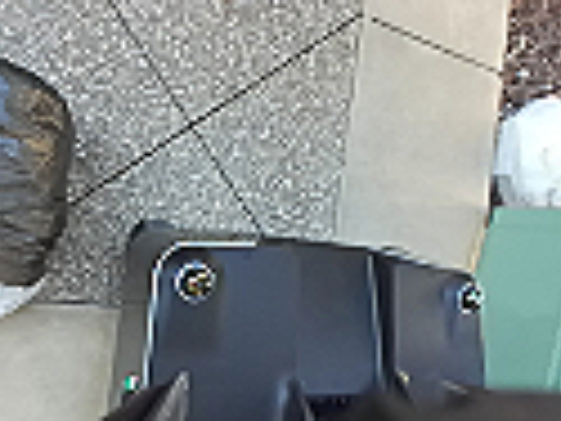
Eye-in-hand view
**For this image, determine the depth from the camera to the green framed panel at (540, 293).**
112.9 cm.

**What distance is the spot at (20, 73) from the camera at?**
57.4 cm.

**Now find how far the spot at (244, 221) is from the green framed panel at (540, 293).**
81.1 cm.

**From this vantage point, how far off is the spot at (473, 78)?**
133.9 cm.

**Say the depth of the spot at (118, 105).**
78.3 cm.

